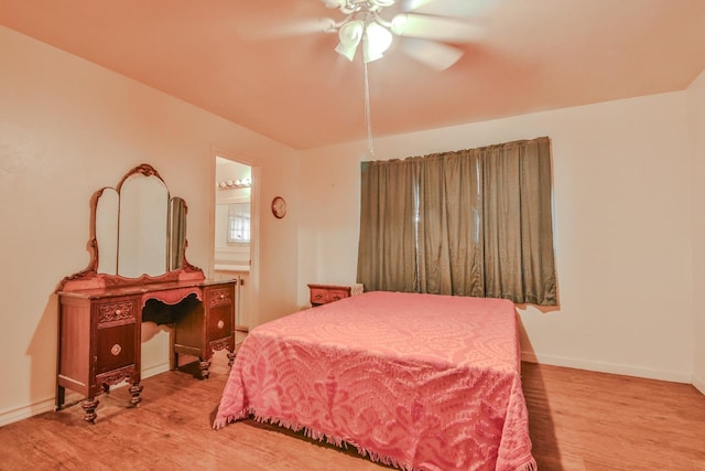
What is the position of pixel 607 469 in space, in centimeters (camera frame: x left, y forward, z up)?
(-126, 164, -116)

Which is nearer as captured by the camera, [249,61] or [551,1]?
[551,1]

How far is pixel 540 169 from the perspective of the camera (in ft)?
10.6

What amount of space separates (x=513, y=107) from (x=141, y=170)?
11.3 ft

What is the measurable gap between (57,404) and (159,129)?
2.20 m

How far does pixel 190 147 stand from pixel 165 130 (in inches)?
10.1

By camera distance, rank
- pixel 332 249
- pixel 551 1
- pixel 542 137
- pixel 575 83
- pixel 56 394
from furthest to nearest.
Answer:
pixel 332 249
pixel 542 137
pixel 575 83
pixel 56 394
pixel 551 1

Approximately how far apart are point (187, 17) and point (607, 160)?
357 cm

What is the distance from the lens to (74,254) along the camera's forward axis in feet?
7.82

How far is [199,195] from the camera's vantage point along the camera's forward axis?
10.7ft

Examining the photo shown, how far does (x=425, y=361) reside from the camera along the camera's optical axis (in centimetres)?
155

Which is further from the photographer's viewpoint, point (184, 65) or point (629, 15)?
point (184, 65)

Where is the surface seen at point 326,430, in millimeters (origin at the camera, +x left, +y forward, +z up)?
(137, 1758, -1033)

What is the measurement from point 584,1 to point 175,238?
3.39 metres

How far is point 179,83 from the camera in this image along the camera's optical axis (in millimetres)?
2760

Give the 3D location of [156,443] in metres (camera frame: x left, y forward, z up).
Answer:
(1.09, 1.86, -1.16)

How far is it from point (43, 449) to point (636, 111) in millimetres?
4955

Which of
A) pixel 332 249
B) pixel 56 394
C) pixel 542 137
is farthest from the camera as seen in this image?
pixel 332 249

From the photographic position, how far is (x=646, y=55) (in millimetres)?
2336

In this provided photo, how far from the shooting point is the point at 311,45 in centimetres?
222

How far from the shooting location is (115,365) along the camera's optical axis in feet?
7.23

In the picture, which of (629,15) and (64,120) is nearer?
(629,15)

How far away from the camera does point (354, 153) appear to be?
441 centimetres
